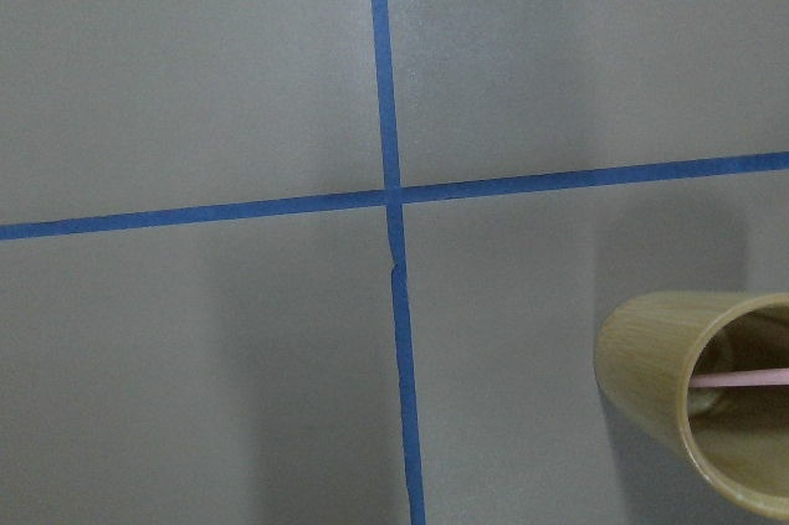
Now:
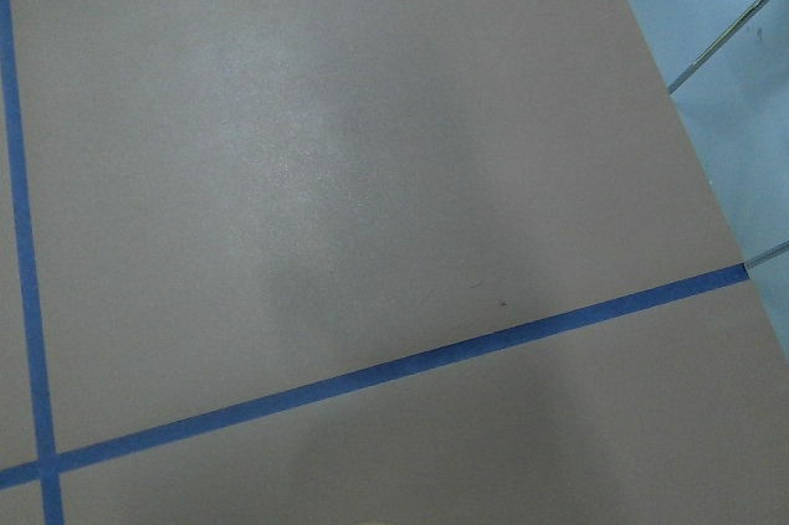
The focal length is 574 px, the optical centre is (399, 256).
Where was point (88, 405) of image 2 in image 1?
[431, 151]
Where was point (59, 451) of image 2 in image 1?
[402, 185]
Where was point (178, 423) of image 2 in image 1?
[508, 180]
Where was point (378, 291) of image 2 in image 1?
[710, 92]
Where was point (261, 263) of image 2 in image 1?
[601, 48]
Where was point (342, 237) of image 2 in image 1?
[683, 34]
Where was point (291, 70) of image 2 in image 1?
out of view
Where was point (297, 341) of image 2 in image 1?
[625, 126]
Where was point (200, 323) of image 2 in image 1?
[537, 95]
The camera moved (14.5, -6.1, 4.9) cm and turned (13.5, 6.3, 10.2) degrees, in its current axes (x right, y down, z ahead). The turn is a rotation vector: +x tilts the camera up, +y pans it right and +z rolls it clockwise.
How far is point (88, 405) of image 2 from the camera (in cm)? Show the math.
In image 1: (431, 151)
Lens distortion: small
Without the rotation = (431, 151) rotated by (-13.5, -6.3, -10.2) degrees = (361, 288)
Parallax in x = 361 − 88 = 273 px
Pixels from centre = 361 − 399 = -38 px
Depth = (focal length × move right − pixels from centre × move ahead) / parallax = (574 × 14.5 − (-38) × 4.9) / 273 = (8323 − (-186.2)) / 273 = 8509.2 / 273 = 31.2 cm
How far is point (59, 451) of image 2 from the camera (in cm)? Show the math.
In image 1: (402, 185)
Lens distortion: small
Without the rotation = (402, 185) rotated by (-13.5, -6.3, -10.2) degrees = (338, 327)
Parallax in x = 338 − 59 = 279 px
Pixels from centre = 338 − 399 = -61 px
Depth = (focal length × move right − pixels from centre × move ahead) / parallax = (574 × 14.5 − (-61) × 4.9) / 279 = (8323 − (-298.9)) / 279 = 8621.9 / 279 = 30.9 cm
